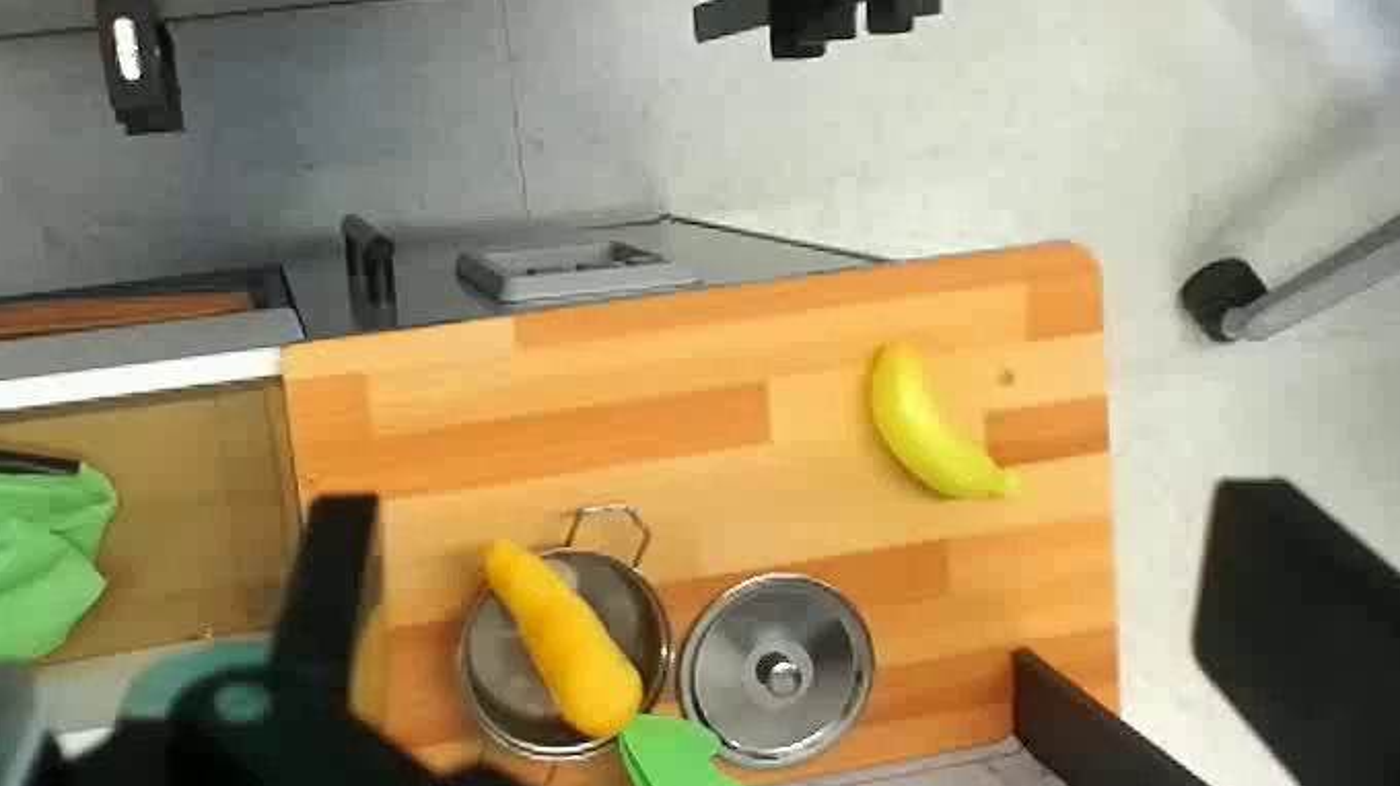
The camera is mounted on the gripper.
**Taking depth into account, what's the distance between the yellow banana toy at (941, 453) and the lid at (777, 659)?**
12.7 cm

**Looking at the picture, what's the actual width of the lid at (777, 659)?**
8.9 cm

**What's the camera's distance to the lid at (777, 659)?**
72.9 cm

